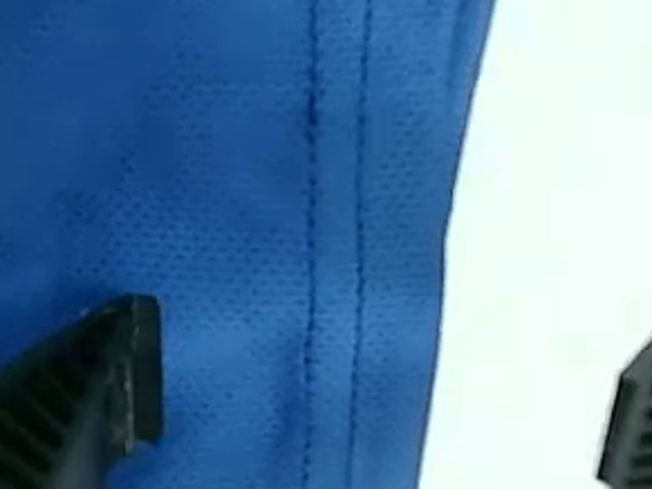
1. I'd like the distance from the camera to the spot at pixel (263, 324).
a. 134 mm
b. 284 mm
a.
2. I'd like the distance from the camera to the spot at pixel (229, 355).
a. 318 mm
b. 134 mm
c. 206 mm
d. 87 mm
b.
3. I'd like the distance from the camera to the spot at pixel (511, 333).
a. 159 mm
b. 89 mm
a.
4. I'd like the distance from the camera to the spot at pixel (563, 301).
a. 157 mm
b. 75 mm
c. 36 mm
a.
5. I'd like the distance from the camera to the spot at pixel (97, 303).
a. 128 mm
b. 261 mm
a.
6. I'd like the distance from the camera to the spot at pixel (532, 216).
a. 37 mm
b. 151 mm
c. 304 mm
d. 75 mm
b.
